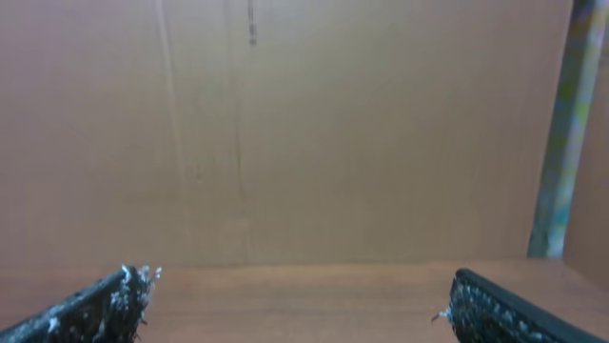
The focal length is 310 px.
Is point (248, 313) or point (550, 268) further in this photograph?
point (550, 268)

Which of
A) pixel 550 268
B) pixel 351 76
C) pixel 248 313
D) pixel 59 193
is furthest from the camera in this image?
pixel 59 193

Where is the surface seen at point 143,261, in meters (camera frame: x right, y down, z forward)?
(-0.400, 0.231, 0.774)

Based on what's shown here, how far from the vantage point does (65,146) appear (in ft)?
2.34

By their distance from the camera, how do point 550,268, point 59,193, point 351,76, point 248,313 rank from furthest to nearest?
point 59,193 → point 550,268 → point 351,76 → point 248,313

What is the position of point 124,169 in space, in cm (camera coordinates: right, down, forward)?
(-41.6, -0.2, 71.9)

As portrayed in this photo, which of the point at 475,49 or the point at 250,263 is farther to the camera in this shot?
the point at 250,263

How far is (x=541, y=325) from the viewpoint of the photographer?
0.201 ft

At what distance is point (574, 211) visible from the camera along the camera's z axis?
677mm

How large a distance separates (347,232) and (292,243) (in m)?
0.13

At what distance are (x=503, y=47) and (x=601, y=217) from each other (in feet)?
1.29

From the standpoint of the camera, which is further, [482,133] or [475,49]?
[482,133]

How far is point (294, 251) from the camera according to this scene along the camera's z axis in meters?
0.75

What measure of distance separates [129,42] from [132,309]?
2.353 feet

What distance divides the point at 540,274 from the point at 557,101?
14.57 inches

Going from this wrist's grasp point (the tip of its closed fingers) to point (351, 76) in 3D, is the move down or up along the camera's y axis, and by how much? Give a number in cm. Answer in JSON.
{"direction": "up", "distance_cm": 22.8}

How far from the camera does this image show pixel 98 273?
75.3 centimetres

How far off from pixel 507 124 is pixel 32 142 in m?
1.07

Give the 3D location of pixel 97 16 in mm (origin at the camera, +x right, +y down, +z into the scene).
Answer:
(-427, -320, 640)

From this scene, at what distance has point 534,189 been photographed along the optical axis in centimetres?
68.2

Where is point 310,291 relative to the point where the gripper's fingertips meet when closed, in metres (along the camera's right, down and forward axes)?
(0.019, 0.221, 0.558)

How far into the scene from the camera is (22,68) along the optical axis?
0.67 m

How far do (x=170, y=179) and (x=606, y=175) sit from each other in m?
0.91

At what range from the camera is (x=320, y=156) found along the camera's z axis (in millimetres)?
688

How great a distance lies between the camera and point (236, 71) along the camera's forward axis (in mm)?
654

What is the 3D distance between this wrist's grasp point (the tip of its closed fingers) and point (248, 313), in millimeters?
565

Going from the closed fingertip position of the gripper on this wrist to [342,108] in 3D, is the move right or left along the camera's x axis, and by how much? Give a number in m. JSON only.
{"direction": "right", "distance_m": 0.086}
